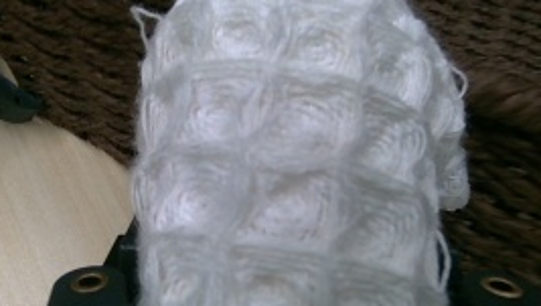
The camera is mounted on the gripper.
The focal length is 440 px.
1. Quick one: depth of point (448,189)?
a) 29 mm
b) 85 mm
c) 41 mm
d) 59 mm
b) 85 mm
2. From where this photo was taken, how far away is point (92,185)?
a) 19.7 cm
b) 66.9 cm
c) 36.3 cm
a) 19.7 cm
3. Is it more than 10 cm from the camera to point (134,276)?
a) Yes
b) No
b) No
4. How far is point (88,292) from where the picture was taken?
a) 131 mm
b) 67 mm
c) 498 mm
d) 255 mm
b) 67 mm
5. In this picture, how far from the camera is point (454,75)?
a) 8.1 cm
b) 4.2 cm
a) 8.1 cm
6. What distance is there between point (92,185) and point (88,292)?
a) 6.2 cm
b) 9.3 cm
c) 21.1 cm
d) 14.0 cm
d) 14.0 cm
